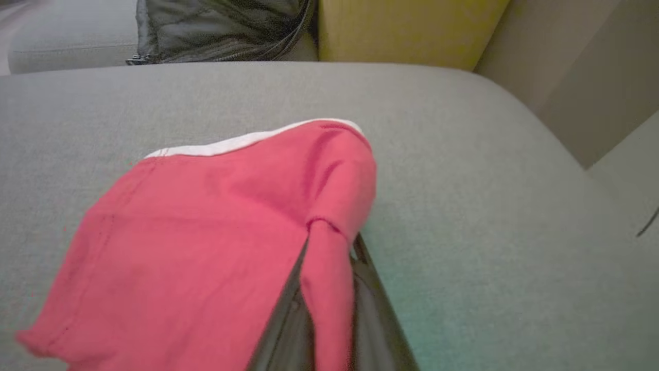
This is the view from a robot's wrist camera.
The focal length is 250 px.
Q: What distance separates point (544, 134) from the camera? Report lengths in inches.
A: ~11.8 in
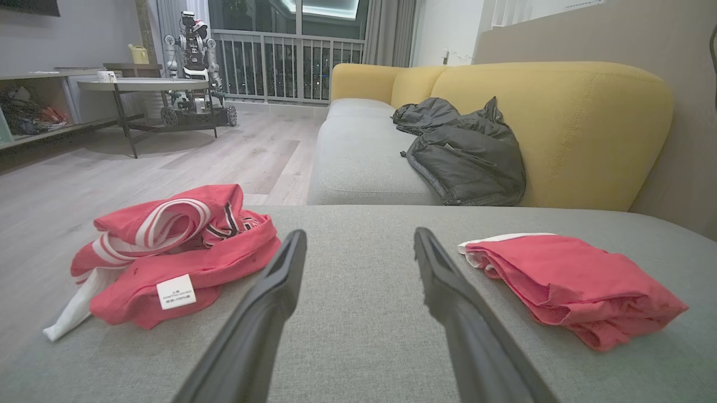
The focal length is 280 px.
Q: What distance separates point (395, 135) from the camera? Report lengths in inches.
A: ~42.3 in
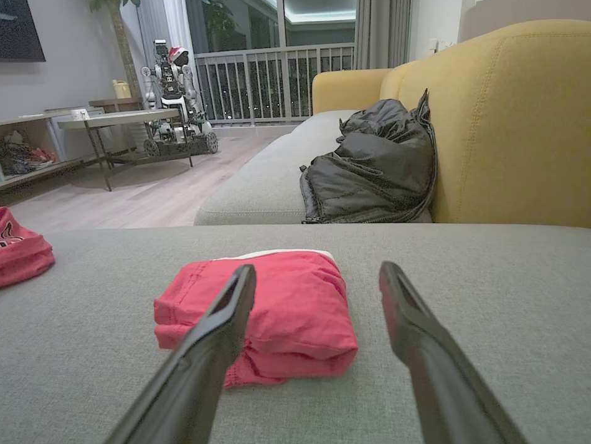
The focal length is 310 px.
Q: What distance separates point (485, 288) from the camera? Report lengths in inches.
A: ~12.4 in
